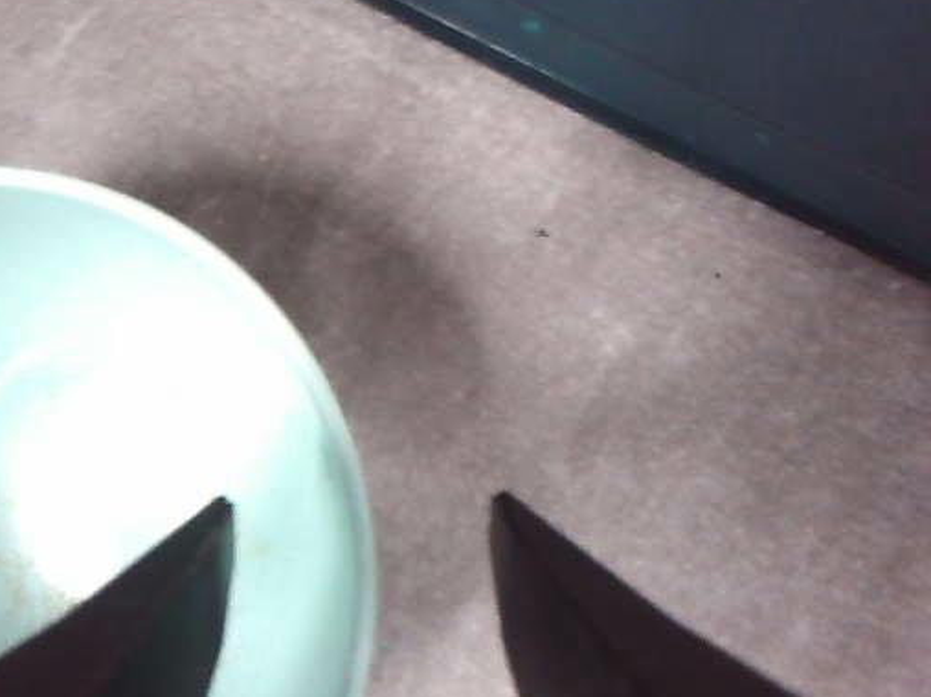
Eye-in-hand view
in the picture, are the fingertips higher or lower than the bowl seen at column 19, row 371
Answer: Lower
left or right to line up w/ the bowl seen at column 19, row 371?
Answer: Left
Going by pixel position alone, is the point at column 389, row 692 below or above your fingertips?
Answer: Below
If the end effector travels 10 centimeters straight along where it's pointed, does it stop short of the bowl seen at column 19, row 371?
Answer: Nope
